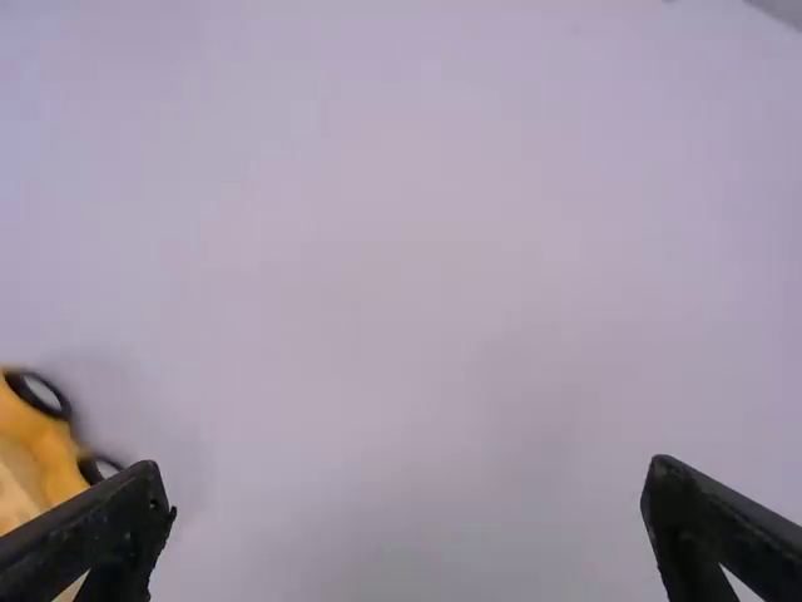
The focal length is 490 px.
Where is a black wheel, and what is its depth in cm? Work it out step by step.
Position in the image: (18, 379)
Endpoints: (8, 370), (71, 417)
Apparent span = √((71 - 8)² + (417 - 370)²) = 79 px
Actual span ≈ 2.9 cm
Depth = focal length · actual span / apparent span = 490 · 2.9 / 79 = 18.0 cm
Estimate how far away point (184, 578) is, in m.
0.180
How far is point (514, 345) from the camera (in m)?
0.214
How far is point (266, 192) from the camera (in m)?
0.242
